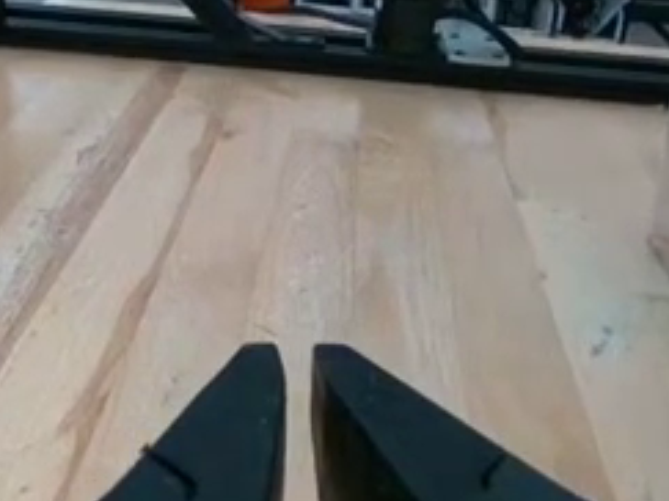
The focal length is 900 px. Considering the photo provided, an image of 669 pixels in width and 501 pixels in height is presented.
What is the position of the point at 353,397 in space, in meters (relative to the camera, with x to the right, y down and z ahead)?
(0.002, 0.014, 0.088)

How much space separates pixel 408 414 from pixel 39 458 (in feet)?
0.848

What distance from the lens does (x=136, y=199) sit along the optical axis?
19.73 inches

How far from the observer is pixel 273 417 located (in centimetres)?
8.3

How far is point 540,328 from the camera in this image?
1.407 feet

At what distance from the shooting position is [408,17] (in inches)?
28.66

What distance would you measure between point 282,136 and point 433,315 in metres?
0.227

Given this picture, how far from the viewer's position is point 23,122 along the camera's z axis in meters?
0.584

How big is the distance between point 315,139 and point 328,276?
183 mm

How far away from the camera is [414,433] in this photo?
81 millimetres

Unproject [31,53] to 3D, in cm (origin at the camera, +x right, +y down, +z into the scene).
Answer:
(-25.6, -16.6, 71.8)

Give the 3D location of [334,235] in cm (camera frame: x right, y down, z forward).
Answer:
(-0.2, -0.8, 49.0)

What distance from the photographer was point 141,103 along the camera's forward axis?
0.637 meters

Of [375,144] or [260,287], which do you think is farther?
[375,144]

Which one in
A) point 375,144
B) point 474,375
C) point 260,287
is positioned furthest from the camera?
point 375,144

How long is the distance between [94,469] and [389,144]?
0.359 metres

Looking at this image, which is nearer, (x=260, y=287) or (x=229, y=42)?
(x=260, y=287)

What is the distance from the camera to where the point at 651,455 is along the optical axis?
1.176 feet

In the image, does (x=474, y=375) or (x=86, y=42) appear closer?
(x=474, y=375)

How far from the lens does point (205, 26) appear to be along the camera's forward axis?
731 millimetres

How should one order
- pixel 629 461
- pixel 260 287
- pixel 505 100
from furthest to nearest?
1. pixel 505 100
2. pixel 260 287
3. pixel 629 461

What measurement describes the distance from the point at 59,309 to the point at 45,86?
316 millimetres

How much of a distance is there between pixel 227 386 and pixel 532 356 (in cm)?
33.3
